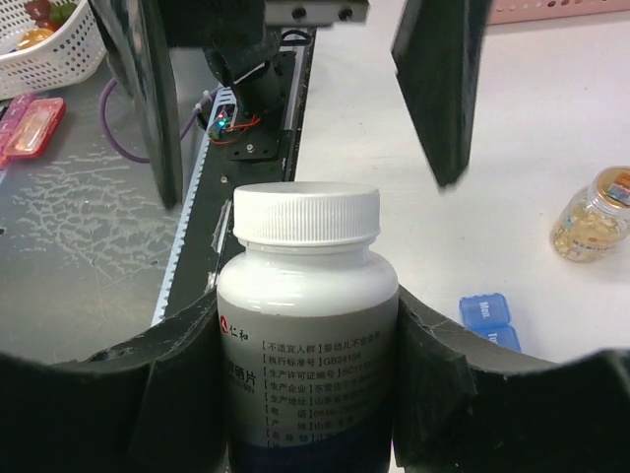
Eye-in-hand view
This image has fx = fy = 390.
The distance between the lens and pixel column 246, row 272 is 93 mm.
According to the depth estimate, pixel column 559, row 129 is 423 mm from the camera.
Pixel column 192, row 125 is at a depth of 551 mm.
